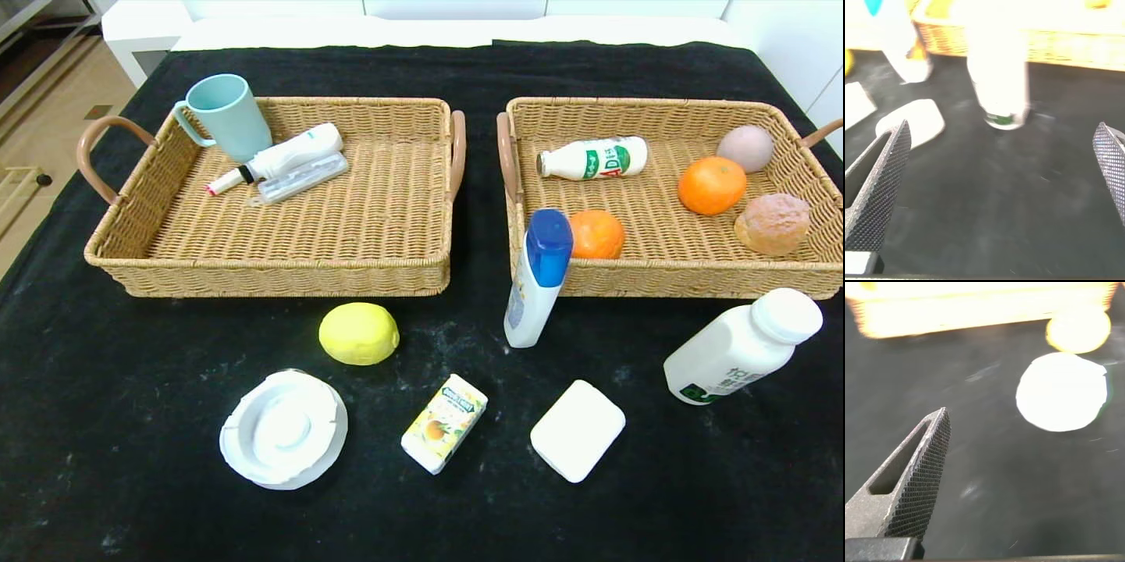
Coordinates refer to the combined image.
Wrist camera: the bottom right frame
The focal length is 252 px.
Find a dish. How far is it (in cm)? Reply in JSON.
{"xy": [1062, 391], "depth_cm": 34.0}
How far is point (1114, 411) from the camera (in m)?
0.351
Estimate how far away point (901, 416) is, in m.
0.307
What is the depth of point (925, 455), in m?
0.094
